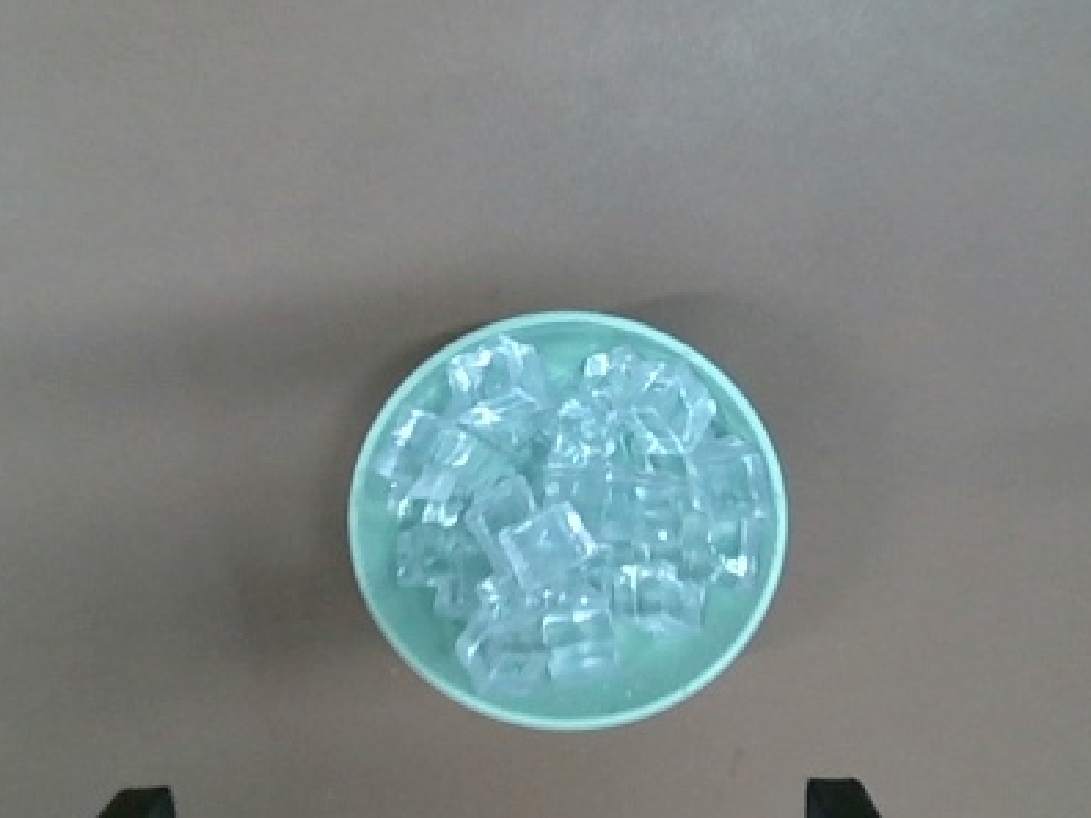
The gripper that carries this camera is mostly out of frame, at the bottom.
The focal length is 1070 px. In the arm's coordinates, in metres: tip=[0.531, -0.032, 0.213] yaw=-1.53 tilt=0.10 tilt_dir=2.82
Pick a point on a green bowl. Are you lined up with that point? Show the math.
Green bowl: pixel (670, 670)
Where the gripper would land: (542, 483)
Offset right in the picture ≈ 0.041 m
Offset up in the picture ≈ -0.061 m
Picture right, in the arm's axes = (cos(yaw), sin(yaw)) = (cos(-1.53), sin(-1.53)) = (0.041, -0.999)
Picture up, in the arm's axes = (-sin(yaw), cos(yaw)) = (0.999, 0.041)
Move = offset right × picture right + offset up × picture up = 0.041 × (0.041, -0.999) + (-0.061) × (0.999, 0.041) = (-0.059, -0.043) m
Goal = tip + move = (0.531, -0.032) + (-0.059, -0.043) = (0.472, -0.075) m
Distance to move = √((-0.059)² + (-0.043)²) = 0.073 m
Lined up (within 0.02 m)? 0.073 ≥ 0.02, so no
